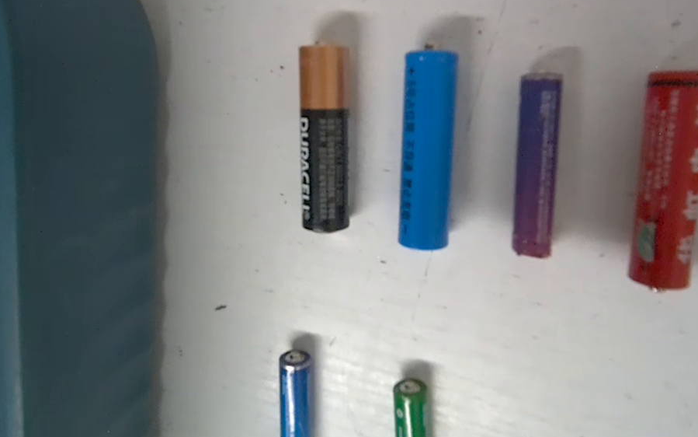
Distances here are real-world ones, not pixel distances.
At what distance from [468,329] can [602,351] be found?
0.036m

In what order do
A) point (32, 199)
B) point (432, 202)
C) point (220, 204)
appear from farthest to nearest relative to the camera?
1. point (220, 204)
2. point (432, 202)
3. point (32, 199)

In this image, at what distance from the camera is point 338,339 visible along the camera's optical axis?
16.6cm

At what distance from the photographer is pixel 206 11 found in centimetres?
15.7

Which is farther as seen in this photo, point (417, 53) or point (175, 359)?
point (175, 359)

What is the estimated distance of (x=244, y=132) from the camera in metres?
0.162

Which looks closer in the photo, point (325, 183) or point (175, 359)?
point (325, 183)

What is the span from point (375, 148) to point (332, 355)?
6.3 centimetres

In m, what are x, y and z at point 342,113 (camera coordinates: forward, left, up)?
(0.142, 0.002, 0.027)

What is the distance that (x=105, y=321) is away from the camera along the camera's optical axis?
14.9cm

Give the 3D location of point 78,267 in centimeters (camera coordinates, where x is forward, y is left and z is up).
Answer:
(13.3, 6.8, -1.1)

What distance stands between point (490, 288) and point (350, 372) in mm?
51

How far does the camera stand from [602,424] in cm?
14.7

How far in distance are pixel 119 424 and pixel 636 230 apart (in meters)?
0.158

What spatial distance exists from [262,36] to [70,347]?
0.095 metres

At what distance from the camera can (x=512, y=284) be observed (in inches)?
5.77

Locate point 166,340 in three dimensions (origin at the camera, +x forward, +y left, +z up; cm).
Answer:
(18.6, 6.5, -4.0)

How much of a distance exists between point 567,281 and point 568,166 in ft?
0.096

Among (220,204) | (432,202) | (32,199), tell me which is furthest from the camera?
(220,204)

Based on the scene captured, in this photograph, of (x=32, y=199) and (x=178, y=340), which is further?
(x=178, y=340)

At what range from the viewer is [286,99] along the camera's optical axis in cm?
15.6

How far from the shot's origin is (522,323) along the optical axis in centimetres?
14.8

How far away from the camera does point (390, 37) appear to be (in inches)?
5.64
